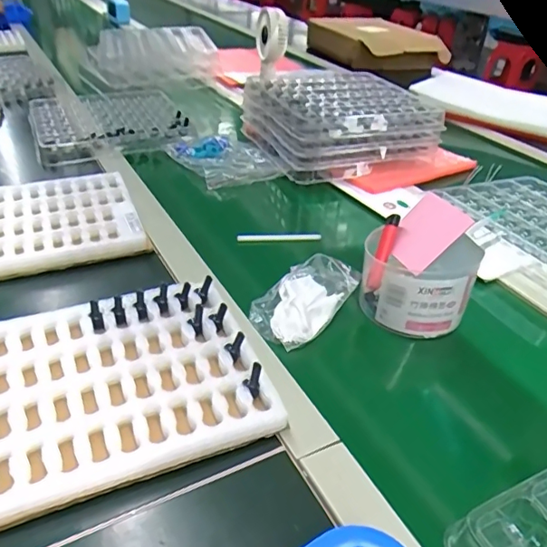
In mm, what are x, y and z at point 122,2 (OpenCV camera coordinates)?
(-434, -781, 1490)

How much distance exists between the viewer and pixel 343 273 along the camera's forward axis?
0.554m

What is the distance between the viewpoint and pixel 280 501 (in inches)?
14.21

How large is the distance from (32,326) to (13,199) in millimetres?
255

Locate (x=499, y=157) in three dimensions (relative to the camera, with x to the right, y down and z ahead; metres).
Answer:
(0.394, -0.203, 0.902)

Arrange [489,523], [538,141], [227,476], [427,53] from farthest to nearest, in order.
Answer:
[427,53], [538,141], [227,476], [489,523]

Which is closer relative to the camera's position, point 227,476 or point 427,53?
point 227,476

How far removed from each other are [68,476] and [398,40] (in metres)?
1.301

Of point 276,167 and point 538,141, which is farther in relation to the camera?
point 538,141

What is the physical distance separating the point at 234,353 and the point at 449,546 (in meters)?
0.216

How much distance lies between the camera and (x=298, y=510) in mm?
355

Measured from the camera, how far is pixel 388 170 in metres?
0.800

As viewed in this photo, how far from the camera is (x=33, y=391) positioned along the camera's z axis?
0.403 metres

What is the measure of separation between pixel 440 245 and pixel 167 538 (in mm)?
340

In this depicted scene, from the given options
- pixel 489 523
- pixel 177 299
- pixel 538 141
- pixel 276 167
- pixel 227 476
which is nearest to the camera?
pixel 489 523

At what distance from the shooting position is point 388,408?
592mm

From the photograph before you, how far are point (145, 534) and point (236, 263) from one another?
0.582 meters

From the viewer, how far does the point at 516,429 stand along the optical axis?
58.0 centimetres

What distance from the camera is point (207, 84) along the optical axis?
112.1cm

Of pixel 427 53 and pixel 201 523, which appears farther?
pixel 427 53

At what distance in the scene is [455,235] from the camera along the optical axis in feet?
1.596

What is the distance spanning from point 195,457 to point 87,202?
390mm

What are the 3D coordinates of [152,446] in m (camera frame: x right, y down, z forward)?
(-0.085, 0.122, 0.366)
